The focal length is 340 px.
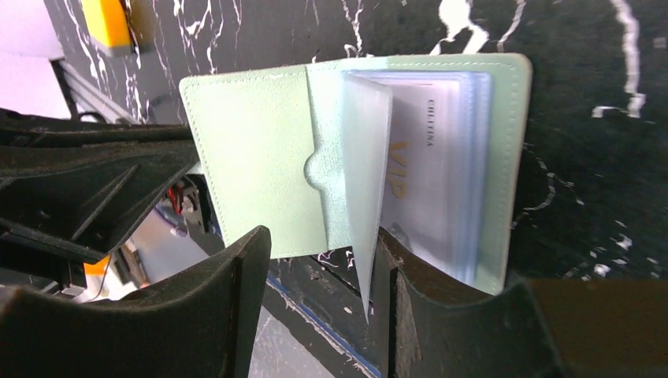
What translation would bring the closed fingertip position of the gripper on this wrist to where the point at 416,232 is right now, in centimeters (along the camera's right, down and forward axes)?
(4.7, 0.2, 1.6)

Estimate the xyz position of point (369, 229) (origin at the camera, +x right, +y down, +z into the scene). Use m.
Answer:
(0.015, 0.015, 0.142)

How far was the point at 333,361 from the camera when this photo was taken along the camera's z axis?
0.296 metres

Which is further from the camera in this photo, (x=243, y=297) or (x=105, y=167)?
(x=105, y=167)

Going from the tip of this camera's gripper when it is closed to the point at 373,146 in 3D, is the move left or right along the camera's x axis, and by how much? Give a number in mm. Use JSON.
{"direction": "right", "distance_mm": 22}

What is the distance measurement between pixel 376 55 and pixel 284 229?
0.334ft

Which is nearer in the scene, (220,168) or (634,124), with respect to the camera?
(634,124)

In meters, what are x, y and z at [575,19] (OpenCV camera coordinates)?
(0.072, -0.052, 0.100)

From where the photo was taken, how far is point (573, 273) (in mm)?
130

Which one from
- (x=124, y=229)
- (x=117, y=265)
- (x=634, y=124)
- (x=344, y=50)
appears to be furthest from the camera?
(x=117, y=265)

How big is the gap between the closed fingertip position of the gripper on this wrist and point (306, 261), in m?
0.122

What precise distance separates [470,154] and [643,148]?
0.171 feet

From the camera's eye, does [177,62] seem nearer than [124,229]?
No

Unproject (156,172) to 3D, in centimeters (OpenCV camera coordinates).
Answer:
(-9.8, -1.1, 18.7)

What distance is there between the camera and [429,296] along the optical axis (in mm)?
69

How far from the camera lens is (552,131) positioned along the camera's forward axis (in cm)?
11.6

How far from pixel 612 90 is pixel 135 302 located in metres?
0.137

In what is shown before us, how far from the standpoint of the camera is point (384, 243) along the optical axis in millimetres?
117

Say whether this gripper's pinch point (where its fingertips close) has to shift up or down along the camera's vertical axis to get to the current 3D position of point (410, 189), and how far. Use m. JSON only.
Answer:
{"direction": "up", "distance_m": 0.019}

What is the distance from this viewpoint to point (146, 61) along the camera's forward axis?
1.025 ft

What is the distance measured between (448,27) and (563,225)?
3.35 inches

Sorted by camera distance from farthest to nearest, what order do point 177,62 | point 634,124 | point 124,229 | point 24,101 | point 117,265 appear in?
point 117,265 → point 24,101 → point 177,62 → point 124,229 → point 634,124

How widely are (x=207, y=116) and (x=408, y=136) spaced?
93mm

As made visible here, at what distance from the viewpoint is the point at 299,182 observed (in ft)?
0.591

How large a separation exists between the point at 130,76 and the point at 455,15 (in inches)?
13.86

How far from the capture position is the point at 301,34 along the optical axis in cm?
17.4

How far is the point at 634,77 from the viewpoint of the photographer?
0.318 ft
